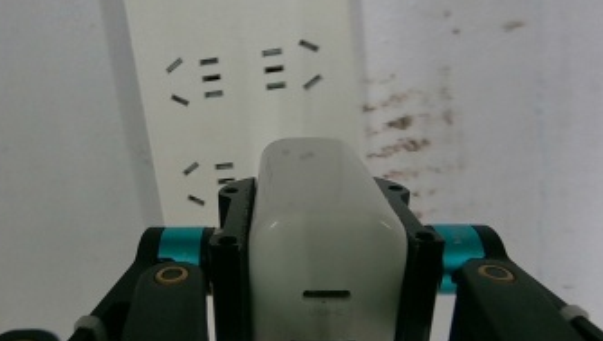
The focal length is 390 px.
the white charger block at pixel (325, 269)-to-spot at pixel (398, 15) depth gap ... 10 centimetres.
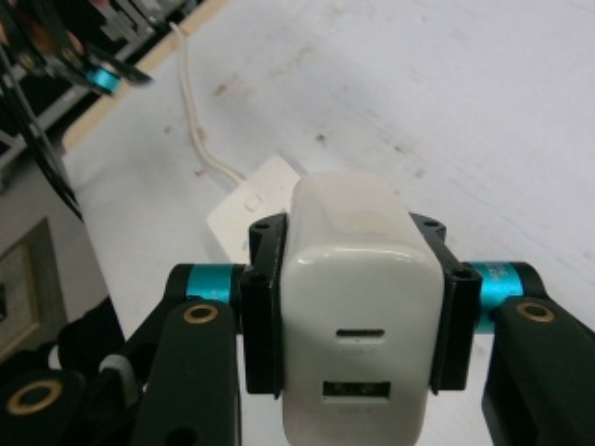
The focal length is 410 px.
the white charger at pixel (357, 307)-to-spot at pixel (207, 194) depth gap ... 34 centimetres.
